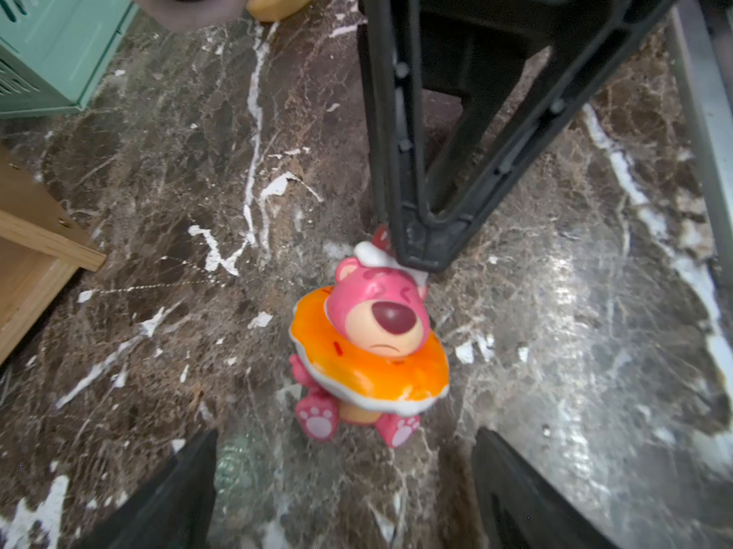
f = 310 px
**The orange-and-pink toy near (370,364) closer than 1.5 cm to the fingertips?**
No.

